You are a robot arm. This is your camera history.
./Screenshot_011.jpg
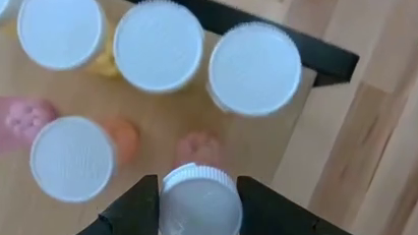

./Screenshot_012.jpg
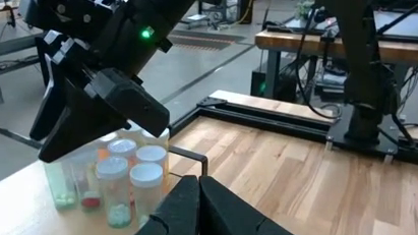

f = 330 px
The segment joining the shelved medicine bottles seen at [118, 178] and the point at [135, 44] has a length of 111 millimetres.
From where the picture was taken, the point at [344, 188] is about 585 millimetres away.
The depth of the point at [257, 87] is 2180 millimetres.
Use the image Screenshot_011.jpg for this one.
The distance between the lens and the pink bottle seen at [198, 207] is 89 millimetres.
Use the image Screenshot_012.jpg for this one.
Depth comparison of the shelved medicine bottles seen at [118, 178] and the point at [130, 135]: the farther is the point at [130, 135].
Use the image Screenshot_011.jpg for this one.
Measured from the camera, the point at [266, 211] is 80 millimetres away.
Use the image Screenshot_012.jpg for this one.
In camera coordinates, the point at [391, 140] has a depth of 675 millimetres.
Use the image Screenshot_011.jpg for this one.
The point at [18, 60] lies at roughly 149 millimetres from the camera.
